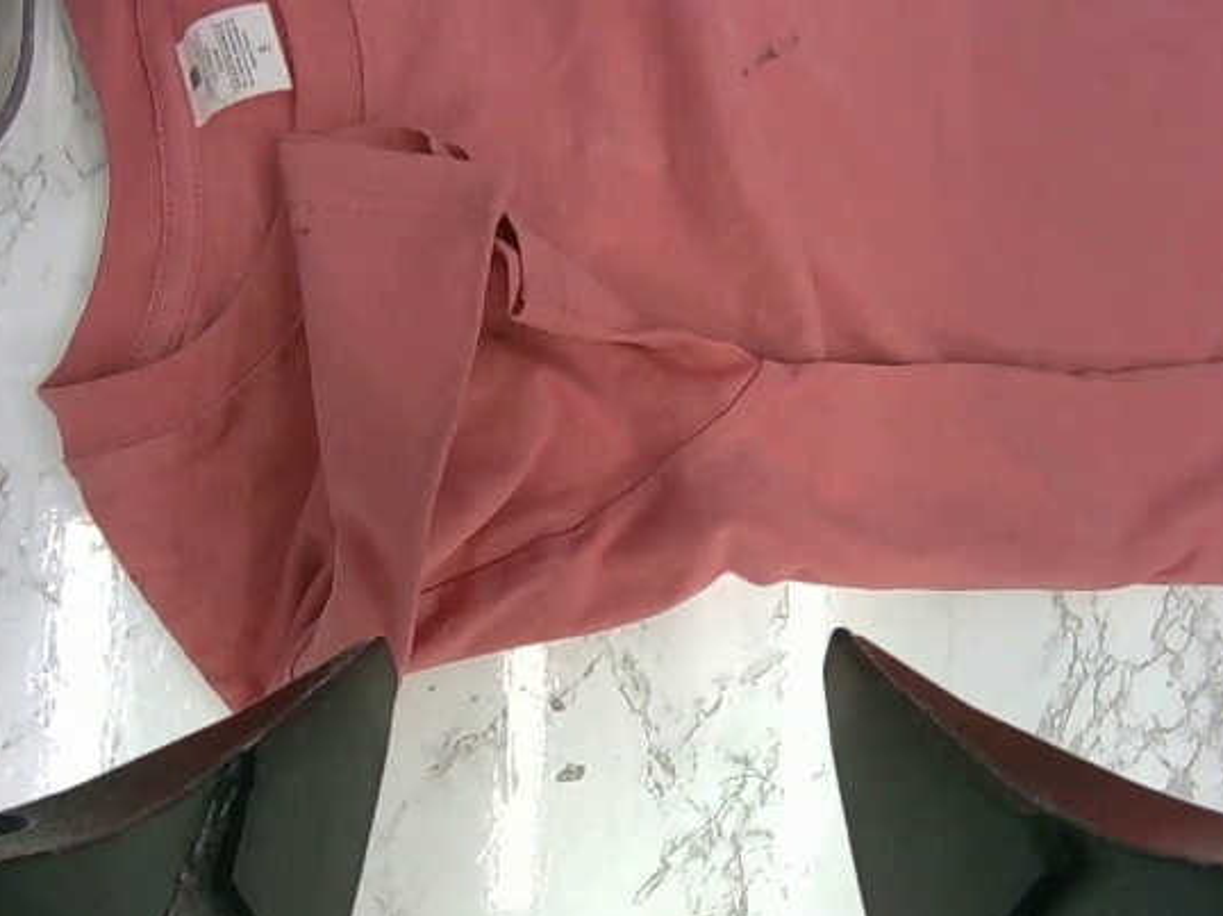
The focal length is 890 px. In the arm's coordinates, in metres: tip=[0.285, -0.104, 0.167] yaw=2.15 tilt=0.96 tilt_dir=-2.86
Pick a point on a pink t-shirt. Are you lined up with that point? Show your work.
Pink t-shirt: at (564, 312)
Going straight down, the gripper lands at: (436, 619)
Gap right in the picture: about 0.033 m
Gap up in the picture: about 0.093 m
Picture right, in the arm's axes = (cos(yaw), sin(yaw)) = (cos(2.15), sin(2.15)) = (-0.547, 0.837)
Picture up, in the arm's axes = (-sin(yaw), cos(yaw)) = (-0.837, -0.547)
Move = gap right * picture right + gap up * picture up = 0.033 * (-0.547, 0.837) + 0.093 * (-0.837, -0.547) = (-0.096, -0.023) m
Target = tip + move = (0.285, -0.104) + (-0.096, -0.023) = (0.189, -0.127) m
Length of the move = sqrt((-0.096)^2 + (-0.023)^2) = 0.099 m
Lined up (within 0.02 m)? 0.099 >= 0.02, so no
